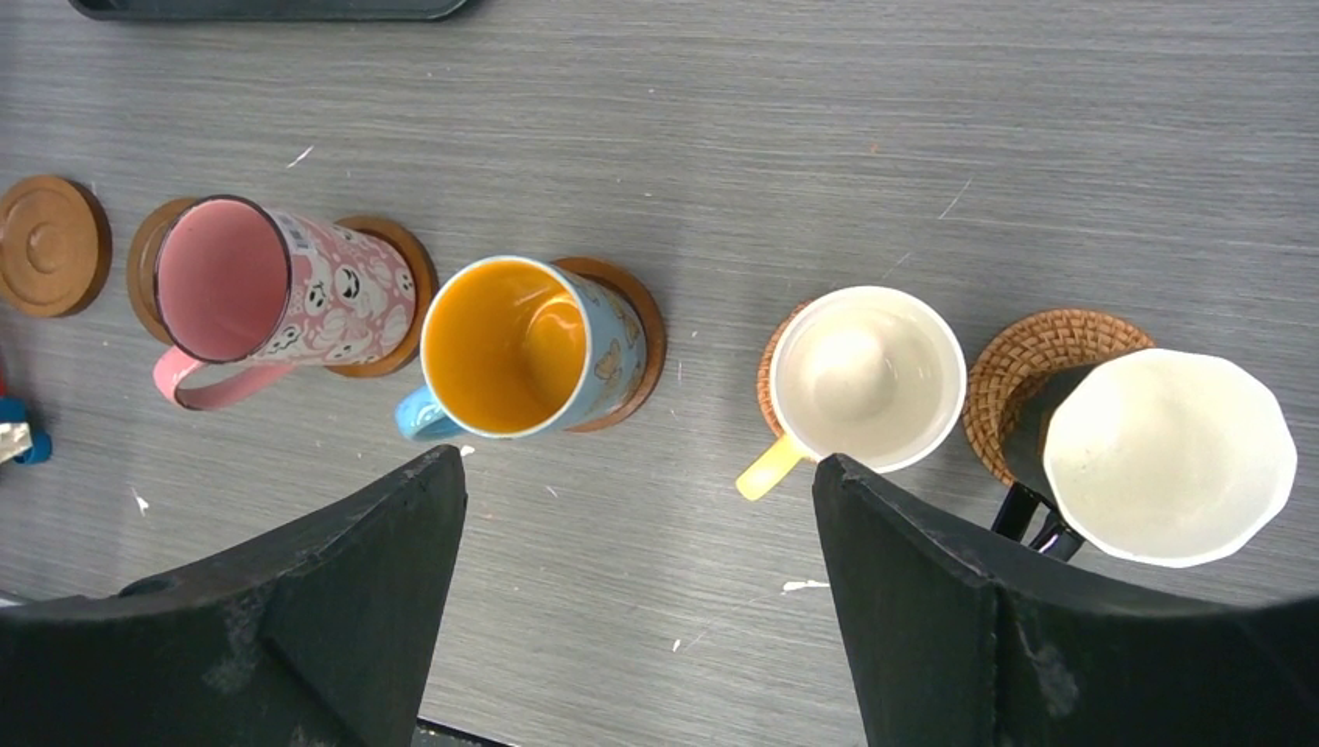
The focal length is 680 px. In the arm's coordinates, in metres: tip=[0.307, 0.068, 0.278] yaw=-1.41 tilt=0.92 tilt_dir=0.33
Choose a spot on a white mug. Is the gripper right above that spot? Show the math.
White mug: at (867, 364)
Going straight down, the gripper lands at: (739, 421)
Error right in the image ≈ 0.072 m
Error up in the image ≈ 0.033 m
Image right, in the arm's axes = (cos(yaw), sin(yaw)) = (cos(-1.41), sin(-1.41)) = (0.160, -0.987)
Image up, in the arm's axes = (-sin(yaw), cos(yaw)) = (0.987, 0.160)
Move = error right · image right + error up · image up = 0.072 · (0.160, -0.987) + 0.033 · (0.987, 0.160) = (0.044, -0.066) m
Goal = tip + move = (0.307, 0.068) + (0.044, -0.066) = (0.351, 0.002) m
Length of the move = √(0.044² + (-0.066)²) = 0.079 m
Lined up (within 0.02 m)? 0.079 ≥ 0.02, so no
